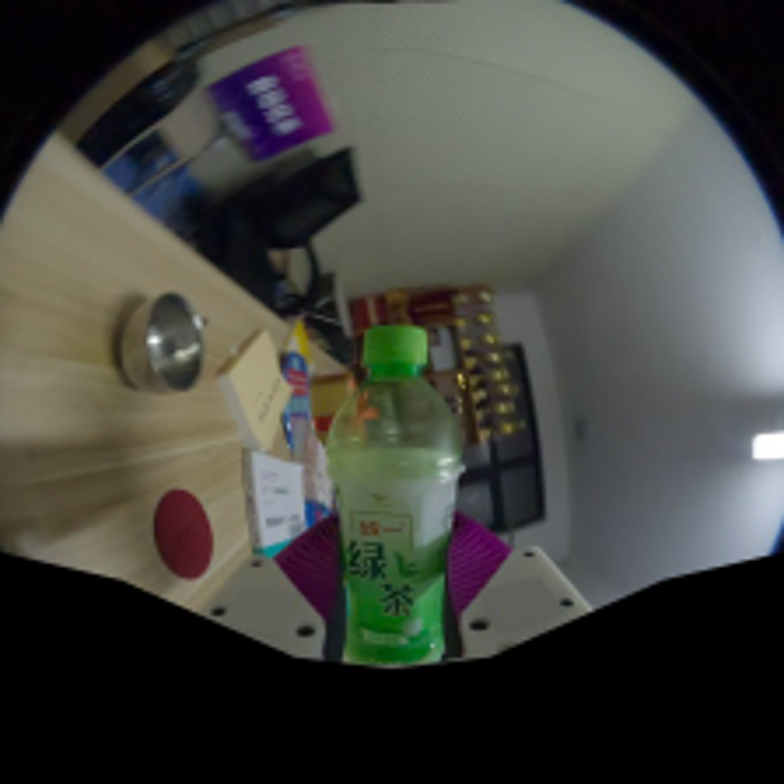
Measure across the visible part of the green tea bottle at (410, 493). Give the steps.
True span ≈ 4.3 cm
Endpoints: (338, 500), (457, 490)
Span in the image = sqrt((457 - 338)^2 + (500 - 490)^2) = 119 px
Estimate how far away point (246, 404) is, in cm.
39.4
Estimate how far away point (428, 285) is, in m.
3.083
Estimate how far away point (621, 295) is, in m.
1.947
